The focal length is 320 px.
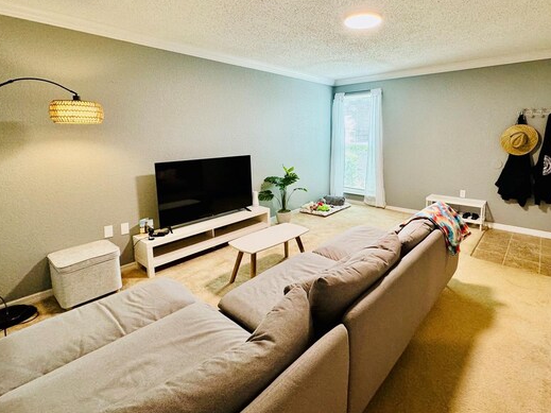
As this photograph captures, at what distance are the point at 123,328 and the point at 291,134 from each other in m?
4.09

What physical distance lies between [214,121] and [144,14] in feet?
4.91

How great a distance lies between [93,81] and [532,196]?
5.31 metres

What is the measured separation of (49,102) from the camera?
2881mm

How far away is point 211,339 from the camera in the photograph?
160 cm

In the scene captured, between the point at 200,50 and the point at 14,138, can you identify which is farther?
the point at 200,50

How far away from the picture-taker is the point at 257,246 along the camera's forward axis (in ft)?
10.0

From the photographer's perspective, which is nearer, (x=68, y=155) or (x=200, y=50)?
(x=68, y=155)

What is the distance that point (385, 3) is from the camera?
242cm

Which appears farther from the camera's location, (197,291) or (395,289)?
(197,291)

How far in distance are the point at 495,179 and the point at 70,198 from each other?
17.0ft

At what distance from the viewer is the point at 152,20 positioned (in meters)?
2.93

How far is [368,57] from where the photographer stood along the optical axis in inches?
165

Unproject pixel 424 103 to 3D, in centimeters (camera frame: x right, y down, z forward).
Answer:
(237, -164, 496)

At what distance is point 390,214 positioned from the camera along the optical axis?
5332 mm

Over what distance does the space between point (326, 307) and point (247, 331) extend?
0.59 m

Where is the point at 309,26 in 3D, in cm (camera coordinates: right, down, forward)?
(32, -167, 297)

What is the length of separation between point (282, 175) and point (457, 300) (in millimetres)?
3264

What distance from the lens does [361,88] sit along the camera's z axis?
570cm

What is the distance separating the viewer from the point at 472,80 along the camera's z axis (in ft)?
14.4

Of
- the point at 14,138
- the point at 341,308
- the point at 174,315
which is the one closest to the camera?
the point at 341,308

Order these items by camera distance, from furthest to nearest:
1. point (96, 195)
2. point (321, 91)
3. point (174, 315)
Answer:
point (321, 91) → point (96, 195) → point (174, 315)

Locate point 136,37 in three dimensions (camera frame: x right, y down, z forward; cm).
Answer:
(-136, -167, 331)
